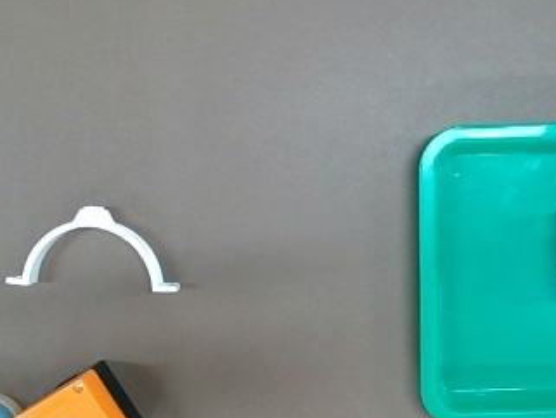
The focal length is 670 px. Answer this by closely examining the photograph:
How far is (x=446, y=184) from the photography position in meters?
0.589

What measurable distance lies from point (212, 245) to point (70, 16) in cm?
23.1

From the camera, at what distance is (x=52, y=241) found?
23.90 inches

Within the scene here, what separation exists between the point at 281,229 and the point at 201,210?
0.073 meters

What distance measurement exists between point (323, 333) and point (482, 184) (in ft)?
0.639

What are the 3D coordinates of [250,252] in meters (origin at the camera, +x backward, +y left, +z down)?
(-0.603, 0.024, 0.040)

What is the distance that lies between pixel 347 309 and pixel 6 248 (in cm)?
31.3

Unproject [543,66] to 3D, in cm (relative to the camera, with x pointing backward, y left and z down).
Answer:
(-58.2, -23.0, -12.2)

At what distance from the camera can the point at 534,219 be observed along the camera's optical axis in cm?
58.8

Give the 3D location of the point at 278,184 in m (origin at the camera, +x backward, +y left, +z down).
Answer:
(-0.599, -0.001, -0.020)

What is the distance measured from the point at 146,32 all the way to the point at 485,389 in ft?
1.436

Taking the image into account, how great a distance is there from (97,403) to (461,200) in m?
0.357

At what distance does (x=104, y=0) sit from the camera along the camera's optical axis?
1.963 feet

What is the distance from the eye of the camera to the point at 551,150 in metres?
0.578

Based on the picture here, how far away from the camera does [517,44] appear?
1.911ft

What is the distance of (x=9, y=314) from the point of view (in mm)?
616

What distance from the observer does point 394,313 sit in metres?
0.599

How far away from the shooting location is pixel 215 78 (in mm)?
597
